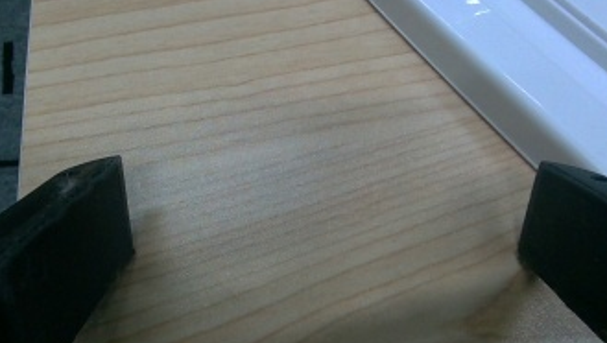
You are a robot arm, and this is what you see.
Q: Tell me the distance from the viewpoint to point 273,266.
A) 6 centimeters
B) 27 centimeters
C) 10 centimeters
D) 16 centimeters
A: C
Q: checking depth order, point 69,277 or point 471,89 nearer the camera?
A) point 69,277
B) point 471,89
A: A
Q: What is the depth value of point 216,118?
A) 32 centimeters
B) 7 centimeters
C) 19 centimeters
D) 11 centimeters
A: D
Q: How far is point 397,6 from point 471,89?
A) 1 centimeter
B) 3 centimeters
C) 2 centimeters
D) 7 centimeters
A: B
Q: distance point 310,11 and point 216,118
A) 5 centimeters
B) 9 centimeters
A: A
